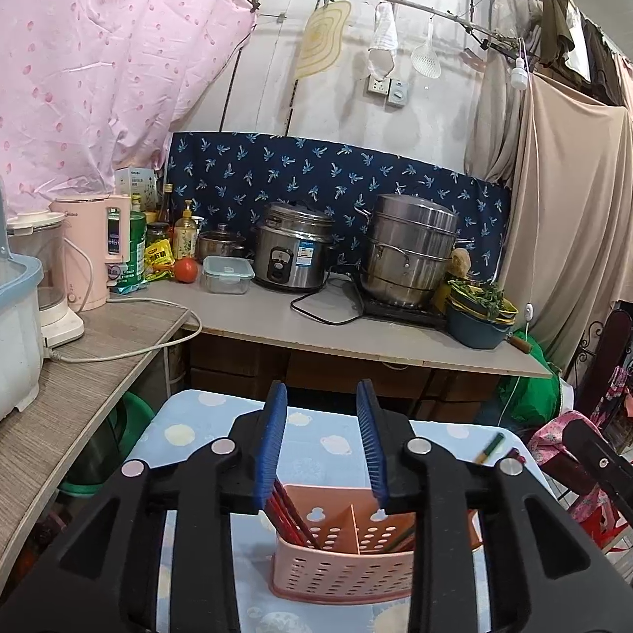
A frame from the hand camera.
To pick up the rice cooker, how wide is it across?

around 23.6cm

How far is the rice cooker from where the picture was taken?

around 89.9cm

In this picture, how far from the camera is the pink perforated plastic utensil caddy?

around 17.1cm

